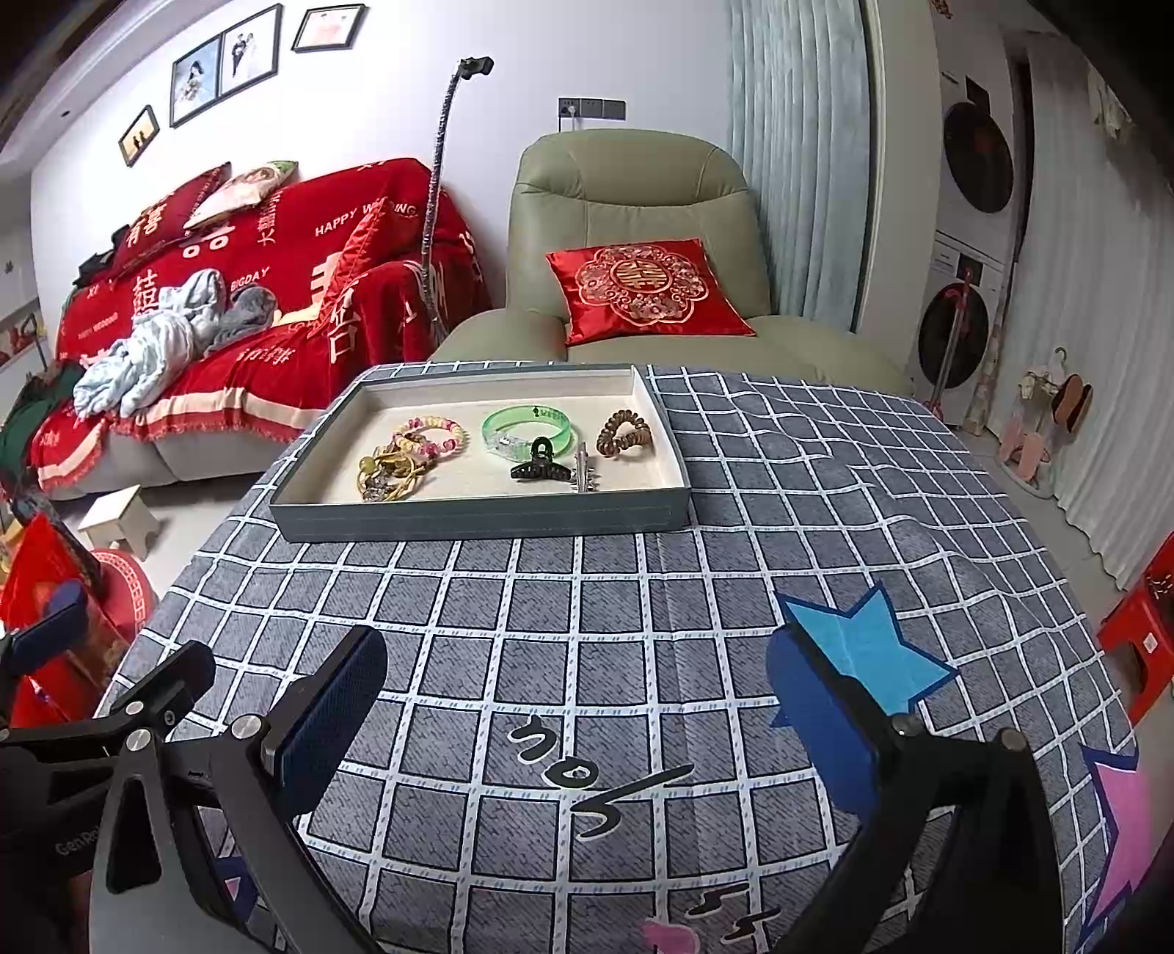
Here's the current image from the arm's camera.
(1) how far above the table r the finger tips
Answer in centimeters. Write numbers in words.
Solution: nine centimetres
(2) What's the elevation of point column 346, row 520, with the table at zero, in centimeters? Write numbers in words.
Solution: two centimetres
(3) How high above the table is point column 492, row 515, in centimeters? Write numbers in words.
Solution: two centimetres
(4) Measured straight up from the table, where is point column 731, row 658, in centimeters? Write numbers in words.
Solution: zero centimetres
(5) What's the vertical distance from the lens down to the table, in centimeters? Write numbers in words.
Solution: twenty centimetres
